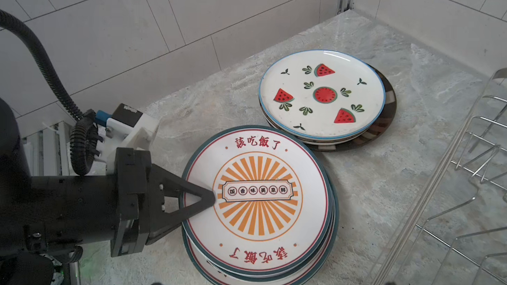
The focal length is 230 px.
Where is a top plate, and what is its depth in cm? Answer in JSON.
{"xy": [259, 198], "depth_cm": 30.3}
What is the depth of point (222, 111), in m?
0.452
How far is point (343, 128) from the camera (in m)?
0.357
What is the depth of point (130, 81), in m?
0.502
